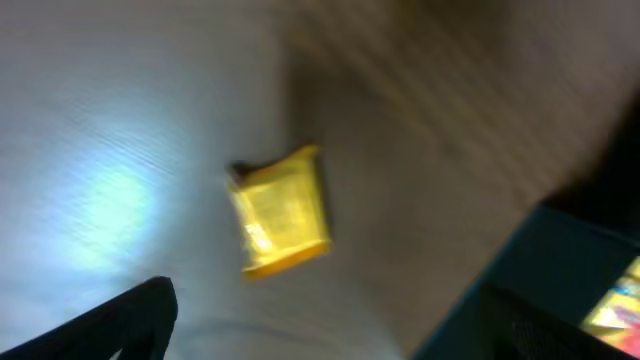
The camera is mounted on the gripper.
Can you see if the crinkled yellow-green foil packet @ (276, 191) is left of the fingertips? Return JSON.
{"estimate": true}

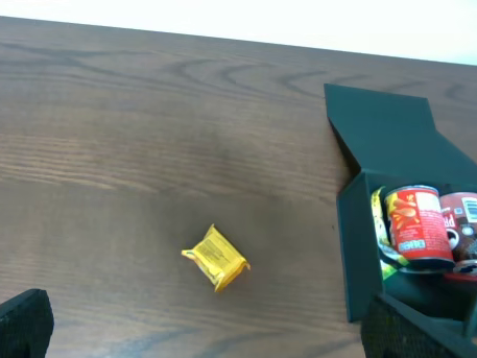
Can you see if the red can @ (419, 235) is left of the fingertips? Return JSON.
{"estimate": false}

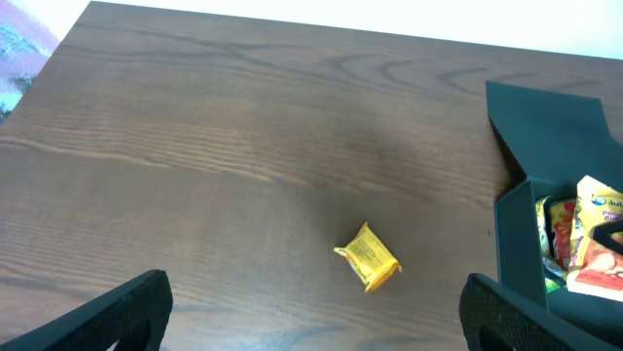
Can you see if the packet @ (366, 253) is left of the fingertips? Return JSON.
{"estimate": false}

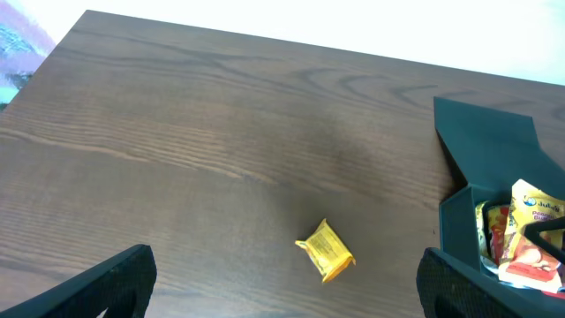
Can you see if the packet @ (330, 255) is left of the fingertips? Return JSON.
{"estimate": false}

